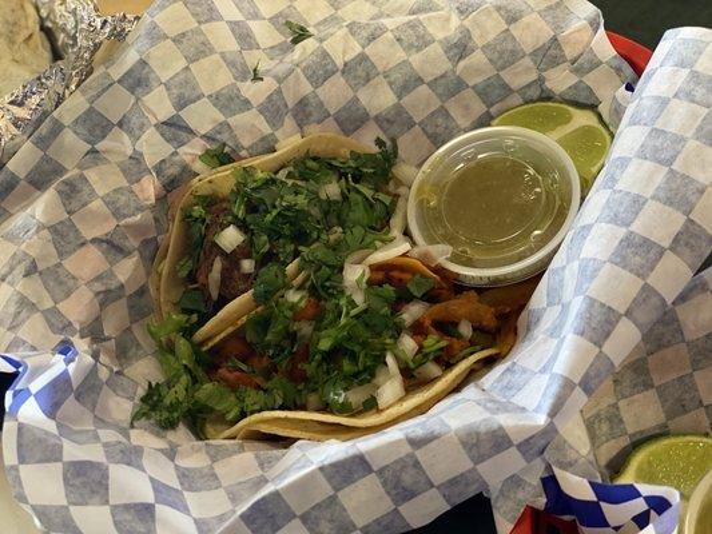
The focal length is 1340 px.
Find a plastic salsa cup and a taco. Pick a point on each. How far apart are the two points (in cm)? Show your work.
Plastic salsa cup: at (469, 156), depth: about 52.9 cm
Taco: at (334, 347), depth: about 48.0 cm
Difference in the image plane: about 9.0 cm
Depth difference = 52.9 - 48.0 = 4.9 cm
Straight-line distance = sqrt(difference in the image plane^2 + depth difference^2) = sqrt(9.0^2 + 4.9^2) = 10.2 cm
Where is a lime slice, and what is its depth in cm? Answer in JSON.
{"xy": [567, 132], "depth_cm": 52.5}
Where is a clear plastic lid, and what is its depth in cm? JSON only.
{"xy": [496, 203], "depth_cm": 51.5}
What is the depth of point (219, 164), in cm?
52.6
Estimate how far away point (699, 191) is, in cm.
42.4
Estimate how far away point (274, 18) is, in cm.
54.4
